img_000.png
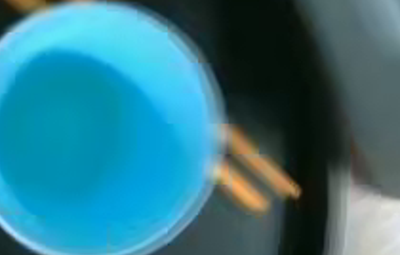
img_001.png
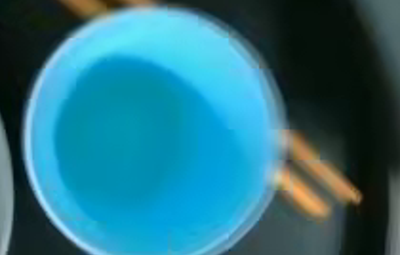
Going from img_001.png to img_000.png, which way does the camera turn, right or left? Right
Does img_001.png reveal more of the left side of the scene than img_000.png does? Yes
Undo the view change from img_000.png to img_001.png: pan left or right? Right
